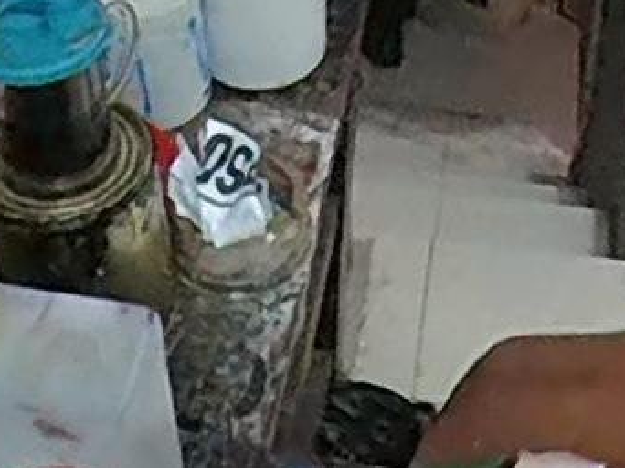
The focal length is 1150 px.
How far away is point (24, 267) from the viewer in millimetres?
645

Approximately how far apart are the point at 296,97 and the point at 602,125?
5.265ft

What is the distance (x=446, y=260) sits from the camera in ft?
6.24

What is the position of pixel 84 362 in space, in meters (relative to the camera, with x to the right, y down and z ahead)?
(-0.095, 0.054, 0.474)

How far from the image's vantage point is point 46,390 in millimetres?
476

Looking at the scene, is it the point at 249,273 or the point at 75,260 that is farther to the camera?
the point at 249,273

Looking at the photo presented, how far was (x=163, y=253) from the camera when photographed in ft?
2.30

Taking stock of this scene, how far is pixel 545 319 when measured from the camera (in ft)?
6.12

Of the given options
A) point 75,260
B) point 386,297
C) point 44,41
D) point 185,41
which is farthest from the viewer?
point 386,297

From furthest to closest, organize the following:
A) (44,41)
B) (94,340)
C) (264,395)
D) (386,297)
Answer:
(386,297)
(264,395)
(44,41)
(94,340)

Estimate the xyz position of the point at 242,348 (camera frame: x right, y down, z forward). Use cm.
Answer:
(-4.5, 7.3, 73.1)

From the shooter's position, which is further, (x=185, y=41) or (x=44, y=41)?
(x=185, y=41)

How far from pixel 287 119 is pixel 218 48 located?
76mm

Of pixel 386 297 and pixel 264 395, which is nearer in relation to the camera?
pixel 264 395

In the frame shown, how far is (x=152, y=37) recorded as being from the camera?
31.63 inches

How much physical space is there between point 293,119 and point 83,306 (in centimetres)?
39.2

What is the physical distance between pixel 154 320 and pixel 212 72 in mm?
396

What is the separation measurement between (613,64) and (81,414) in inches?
76.44

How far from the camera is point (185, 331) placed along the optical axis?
73.7 centimetres

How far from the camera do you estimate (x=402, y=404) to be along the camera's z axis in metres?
1.51

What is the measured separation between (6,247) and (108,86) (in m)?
0.11

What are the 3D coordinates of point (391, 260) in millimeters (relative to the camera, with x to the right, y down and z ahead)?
(127, 42, 1861)

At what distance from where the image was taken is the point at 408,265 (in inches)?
73.91
